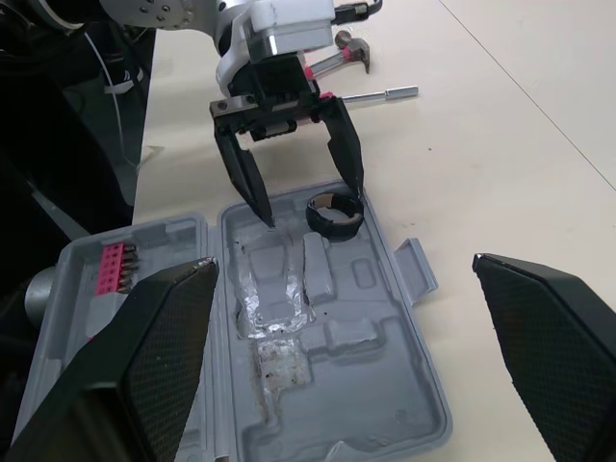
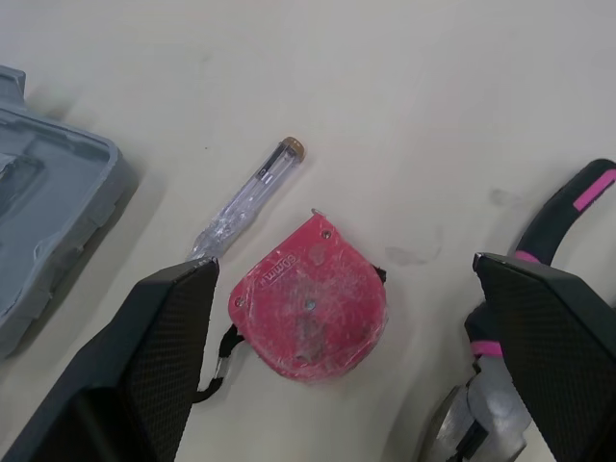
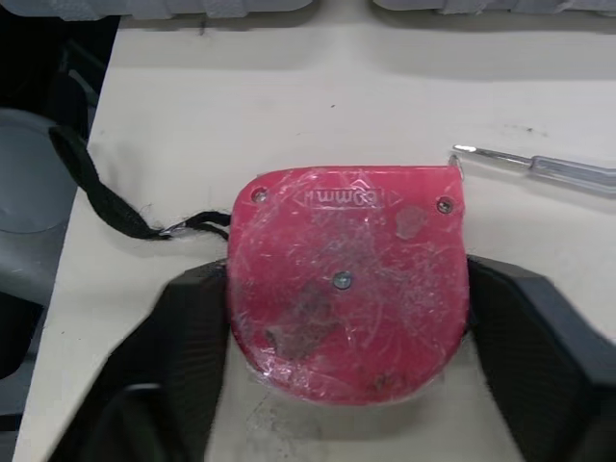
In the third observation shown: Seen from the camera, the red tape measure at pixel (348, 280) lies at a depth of 8.5 cm.
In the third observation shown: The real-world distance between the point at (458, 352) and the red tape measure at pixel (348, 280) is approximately 3.3 cm.
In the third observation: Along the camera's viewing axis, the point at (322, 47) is 12.2 cm out.
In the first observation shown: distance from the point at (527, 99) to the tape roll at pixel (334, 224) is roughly 24.8 cm
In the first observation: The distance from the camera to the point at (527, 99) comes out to 36.8 cm.
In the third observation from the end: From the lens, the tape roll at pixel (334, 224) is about 27.7 cm away.
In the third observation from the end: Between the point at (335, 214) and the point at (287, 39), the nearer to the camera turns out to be the point at (287, 39).
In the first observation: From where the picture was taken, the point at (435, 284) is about 23.5 cm away.
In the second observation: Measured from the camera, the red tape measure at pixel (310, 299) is 15.1 cm away.
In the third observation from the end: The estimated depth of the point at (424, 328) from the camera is 24.2 cm.
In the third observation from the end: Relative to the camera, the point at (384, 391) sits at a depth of 21.9 cm.
